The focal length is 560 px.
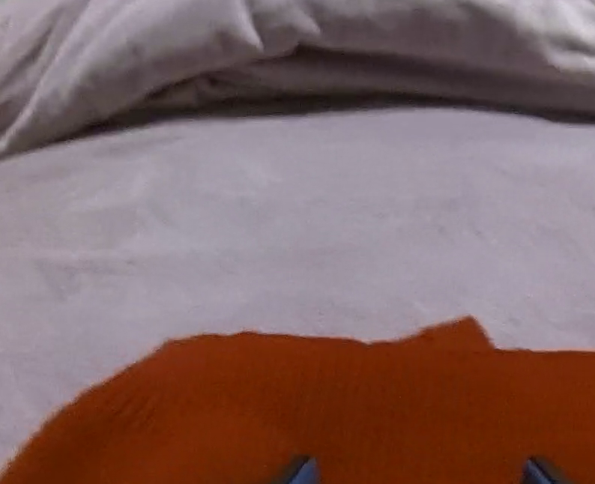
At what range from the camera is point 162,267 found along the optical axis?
29.6cm

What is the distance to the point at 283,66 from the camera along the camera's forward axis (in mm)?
555

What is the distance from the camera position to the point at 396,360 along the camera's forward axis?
6.59 inches

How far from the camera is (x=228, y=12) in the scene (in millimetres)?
527

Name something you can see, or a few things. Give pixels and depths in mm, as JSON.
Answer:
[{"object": "bunched lilac duvet", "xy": [414, 27], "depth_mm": 501}, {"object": "lilac bed sheet", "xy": [337, 216], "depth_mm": 327}, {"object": "red knitted garment", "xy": [414, 395], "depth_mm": 156}]

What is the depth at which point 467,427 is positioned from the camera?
0.471ft

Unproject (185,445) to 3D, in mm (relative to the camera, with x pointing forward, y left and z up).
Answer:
(138, 31, -51)

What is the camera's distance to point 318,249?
292 mm

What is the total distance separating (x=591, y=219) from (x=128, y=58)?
458mm

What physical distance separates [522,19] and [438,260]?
0.333 metres

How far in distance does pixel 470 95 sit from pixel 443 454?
18.26 inches

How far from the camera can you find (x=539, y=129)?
461mm

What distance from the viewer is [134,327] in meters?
0.249

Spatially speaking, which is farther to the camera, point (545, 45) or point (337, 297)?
point (545, 45)

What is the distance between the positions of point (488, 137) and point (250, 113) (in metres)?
0.236

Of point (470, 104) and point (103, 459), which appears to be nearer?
point (103, 459)

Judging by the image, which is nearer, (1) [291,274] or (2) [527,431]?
(2) [527,431]

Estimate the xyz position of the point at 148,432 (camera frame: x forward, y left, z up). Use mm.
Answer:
(143, 42, -49)
